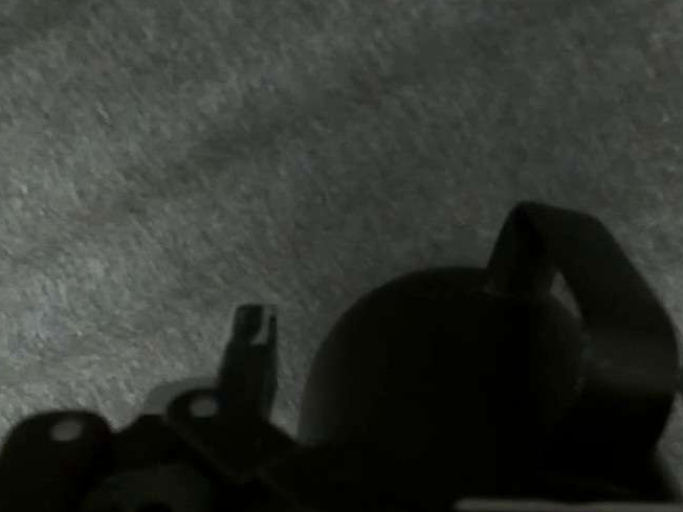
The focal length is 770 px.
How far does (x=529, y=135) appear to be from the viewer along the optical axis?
19.3cm

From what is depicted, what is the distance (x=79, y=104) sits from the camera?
0.642 ft

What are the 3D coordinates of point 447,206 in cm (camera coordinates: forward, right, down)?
(20.3, 2.8, -1.3)

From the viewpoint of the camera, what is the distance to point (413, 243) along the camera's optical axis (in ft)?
0.683

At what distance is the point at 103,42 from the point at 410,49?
0.075 m

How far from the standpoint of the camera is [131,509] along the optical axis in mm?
112

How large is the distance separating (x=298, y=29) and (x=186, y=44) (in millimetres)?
27

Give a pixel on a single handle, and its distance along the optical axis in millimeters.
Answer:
(612, 291), 123 millimeters

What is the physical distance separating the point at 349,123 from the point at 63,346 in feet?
0.358

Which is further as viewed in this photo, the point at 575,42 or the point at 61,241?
the point at 61,241

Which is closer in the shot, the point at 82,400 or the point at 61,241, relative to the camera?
the point at 61,241

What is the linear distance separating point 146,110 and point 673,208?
0.454ft

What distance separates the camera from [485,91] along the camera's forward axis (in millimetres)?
189

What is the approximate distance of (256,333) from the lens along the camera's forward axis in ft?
0.460

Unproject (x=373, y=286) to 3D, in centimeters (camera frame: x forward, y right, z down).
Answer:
(21.4, 0.9, 0.8)

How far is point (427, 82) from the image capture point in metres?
0.188

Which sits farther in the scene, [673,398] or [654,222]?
[654,222]

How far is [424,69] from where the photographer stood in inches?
7.37
